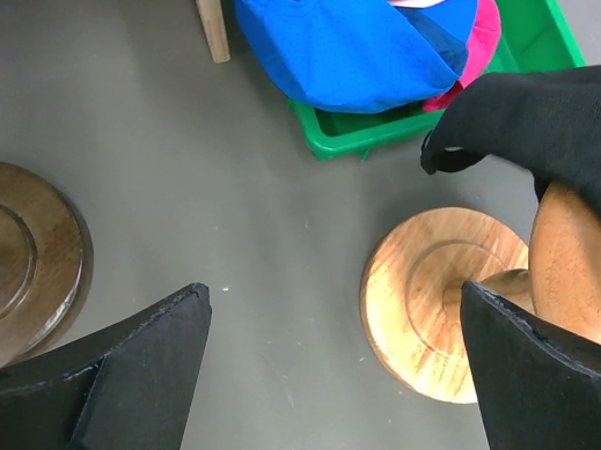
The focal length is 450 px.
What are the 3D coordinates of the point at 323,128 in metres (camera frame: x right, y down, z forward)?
(0.020, -0.081, 0.385)

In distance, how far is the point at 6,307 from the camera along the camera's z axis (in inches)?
12.40

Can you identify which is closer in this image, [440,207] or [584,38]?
[440,207]

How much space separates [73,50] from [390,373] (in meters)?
0.37

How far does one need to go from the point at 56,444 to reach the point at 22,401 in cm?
1.2

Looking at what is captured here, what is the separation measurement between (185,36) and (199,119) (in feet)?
0.26

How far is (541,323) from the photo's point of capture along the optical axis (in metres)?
0.10

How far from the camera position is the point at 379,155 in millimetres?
394

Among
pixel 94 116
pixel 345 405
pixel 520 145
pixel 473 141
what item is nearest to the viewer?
pixel 520 145

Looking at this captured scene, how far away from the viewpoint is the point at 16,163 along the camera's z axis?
1.196 ft

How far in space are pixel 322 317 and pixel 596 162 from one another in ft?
0.80

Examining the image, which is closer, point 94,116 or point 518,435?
point 518,435

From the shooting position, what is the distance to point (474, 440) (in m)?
0.34

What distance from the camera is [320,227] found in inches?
14.75

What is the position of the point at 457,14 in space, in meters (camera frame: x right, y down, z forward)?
(0.124, -0.166, 0.350)

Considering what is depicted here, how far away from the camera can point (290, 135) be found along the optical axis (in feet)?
1.28

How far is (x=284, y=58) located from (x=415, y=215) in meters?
0.17

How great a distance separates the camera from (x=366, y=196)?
1.261 ft

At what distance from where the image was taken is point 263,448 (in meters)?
0.33

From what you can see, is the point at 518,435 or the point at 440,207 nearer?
the point at 518,435

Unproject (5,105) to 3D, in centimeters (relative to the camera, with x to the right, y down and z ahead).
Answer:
(-23.5, -9.5, 37.5)

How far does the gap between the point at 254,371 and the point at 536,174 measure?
0.25 metres

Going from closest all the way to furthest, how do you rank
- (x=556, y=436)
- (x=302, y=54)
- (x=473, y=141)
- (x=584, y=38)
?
(x=556, y=436), (x=473, y=141), (x=302, y=54), (x=584, y=38)
